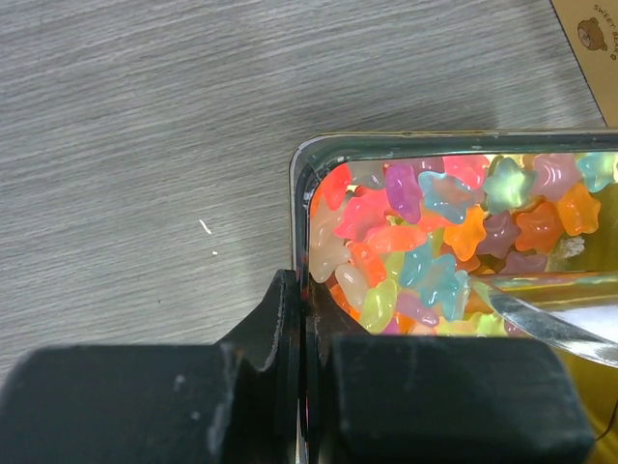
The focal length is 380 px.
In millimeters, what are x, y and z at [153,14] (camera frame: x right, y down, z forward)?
(-84, -117, 200)

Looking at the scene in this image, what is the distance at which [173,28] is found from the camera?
0.20 m

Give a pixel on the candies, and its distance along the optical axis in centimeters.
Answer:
(435, 242), 15.8 centimeters

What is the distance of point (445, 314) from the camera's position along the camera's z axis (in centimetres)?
16.6

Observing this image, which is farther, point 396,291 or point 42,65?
point 42,65

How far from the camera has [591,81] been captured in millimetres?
221

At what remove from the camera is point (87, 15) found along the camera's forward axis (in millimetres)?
198

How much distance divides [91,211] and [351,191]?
0.552 ft

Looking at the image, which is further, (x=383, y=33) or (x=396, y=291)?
(x=383, y=33)

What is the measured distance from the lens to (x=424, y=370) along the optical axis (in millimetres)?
33

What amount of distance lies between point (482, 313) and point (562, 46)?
0.551 feet

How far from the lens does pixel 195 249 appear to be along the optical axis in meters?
0.24

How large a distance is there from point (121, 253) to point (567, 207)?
0.24 metres

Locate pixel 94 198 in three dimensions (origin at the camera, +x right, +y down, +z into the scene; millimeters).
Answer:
(-128, -21, 224)

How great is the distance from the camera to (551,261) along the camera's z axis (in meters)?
0.17

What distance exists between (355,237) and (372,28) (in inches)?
5.20

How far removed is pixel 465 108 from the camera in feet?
0.74

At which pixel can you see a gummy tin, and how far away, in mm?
(300, 193), 135 mm

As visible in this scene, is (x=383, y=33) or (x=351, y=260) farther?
(x=383, y=33)
